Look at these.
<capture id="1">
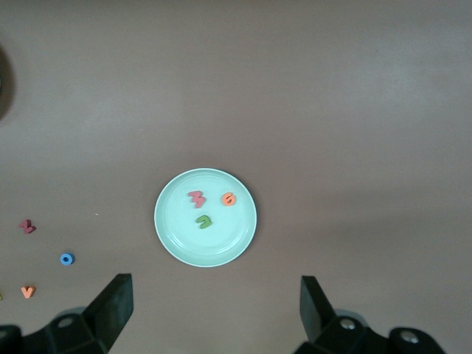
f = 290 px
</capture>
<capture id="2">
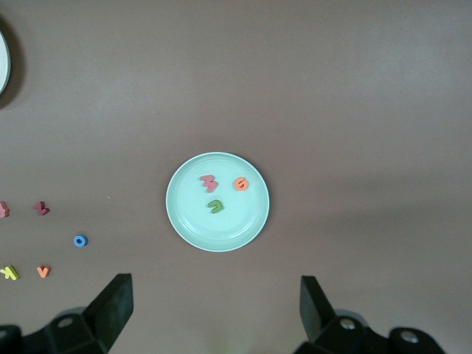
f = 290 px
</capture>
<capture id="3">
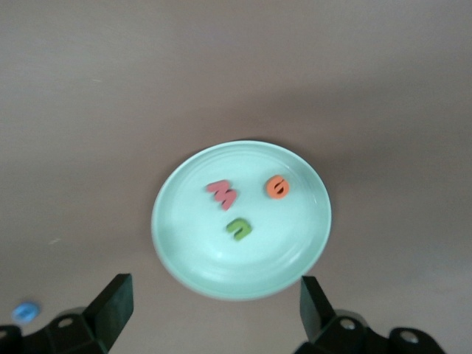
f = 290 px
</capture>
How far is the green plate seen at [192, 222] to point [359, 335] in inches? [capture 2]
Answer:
Around 19.6 inches.
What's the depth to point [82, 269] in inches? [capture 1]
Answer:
I'd estimate 23.5 inches.
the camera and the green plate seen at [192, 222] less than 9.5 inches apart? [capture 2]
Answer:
No.
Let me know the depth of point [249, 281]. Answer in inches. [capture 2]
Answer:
It's about 23.7 inches away.
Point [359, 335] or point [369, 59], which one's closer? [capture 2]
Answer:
Point [359, 335] is closest.
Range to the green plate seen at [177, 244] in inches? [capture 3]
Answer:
About 13.3 inches from the camera.
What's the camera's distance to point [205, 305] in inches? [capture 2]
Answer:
Estimated at 24.3 inches.
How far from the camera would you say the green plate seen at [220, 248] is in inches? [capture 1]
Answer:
I'd estimate 22.9 inches.
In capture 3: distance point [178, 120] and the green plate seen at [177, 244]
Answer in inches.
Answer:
My estimate is 5.7 inches.
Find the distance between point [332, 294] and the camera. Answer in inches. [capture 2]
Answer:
Looks like 23.7 inches.
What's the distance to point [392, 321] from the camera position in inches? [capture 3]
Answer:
I'd say 16.5 inches.
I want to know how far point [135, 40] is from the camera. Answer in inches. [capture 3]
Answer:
I'd estimate 10.7 inches.
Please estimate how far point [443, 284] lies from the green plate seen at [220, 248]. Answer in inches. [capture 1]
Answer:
Around 18.8 inches.
